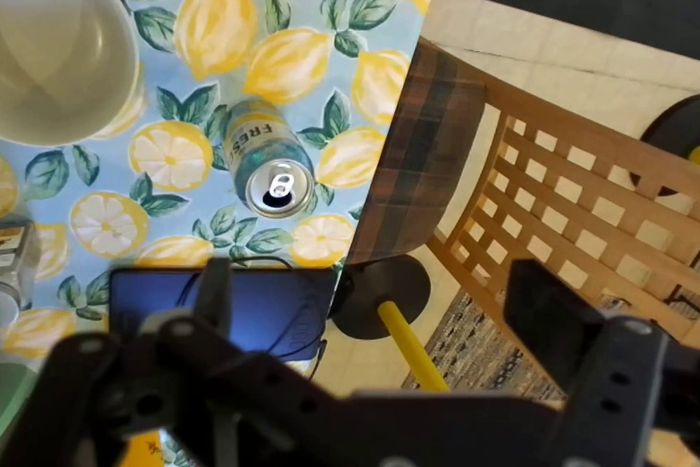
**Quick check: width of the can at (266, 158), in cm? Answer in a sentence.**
I'd say 6.0 cm.

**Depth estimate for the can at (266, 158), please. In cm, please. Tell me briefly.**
Roughly 38.8 cm from the viewpoint.

